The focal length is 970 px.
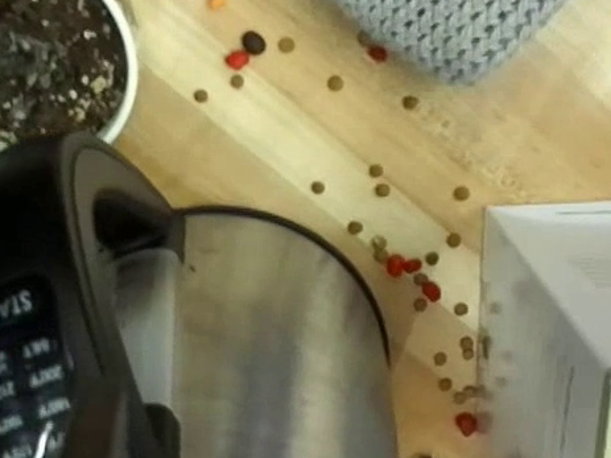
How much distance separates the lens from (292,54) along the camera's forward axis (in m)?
0.394

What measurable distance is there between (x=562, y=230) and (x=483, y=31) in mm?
89

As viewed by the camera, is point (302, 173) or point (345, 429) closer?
point (345, 429)

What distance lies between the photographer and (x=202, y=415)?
275mm

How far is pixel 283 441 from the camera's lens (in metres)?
0.274

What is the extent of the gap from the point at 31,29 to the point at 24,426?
180mm

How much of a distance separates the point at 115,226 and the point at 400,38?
128 millimetres

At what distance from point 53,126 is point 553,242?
0.195 m

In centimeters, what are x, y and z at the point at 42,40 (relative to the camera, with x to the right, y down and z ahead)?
(-9.5, -6.8, 35.1)

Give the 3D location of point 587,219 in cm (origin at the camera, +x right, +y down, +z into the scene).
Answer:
(11.4, -0.3, 40.9)

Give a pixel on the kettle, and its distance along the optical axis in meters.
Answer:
(283, 391), 0.303 meters

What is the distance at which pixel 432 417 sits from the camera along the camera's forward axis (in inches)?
17.82

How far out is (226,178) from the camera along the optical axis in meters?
0.410

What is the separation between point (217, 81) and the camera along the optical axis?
0.397m

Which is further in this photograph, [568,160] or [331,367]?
[568,160]

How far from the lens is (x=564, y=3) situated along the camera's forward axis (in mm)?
364

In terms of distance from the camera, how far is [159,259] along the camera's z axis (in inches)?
13.73

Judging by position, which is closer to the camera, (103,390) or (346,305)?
(103,390)
